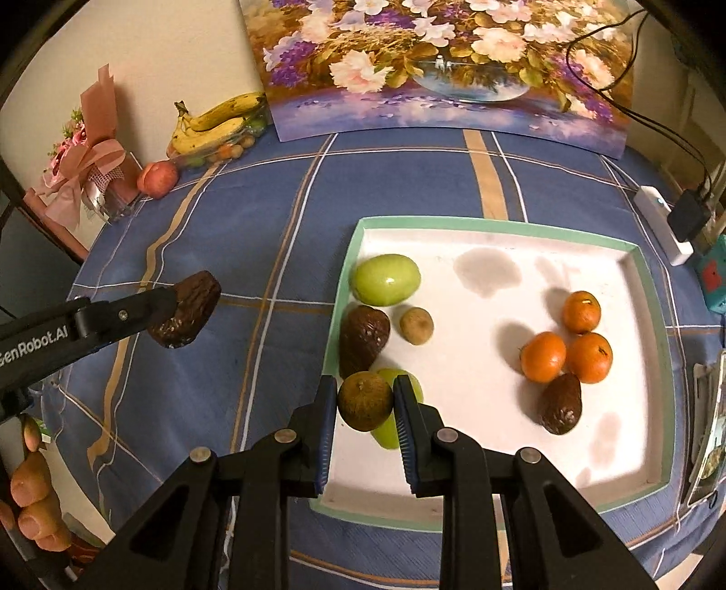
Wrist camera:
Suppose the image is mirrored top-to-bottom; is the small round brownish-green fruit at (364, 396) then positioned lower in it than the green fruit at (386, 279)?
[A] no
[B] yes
A
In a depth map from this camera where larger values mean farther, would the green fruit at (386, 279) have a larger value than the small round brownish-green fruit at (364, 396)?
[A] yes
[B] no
A
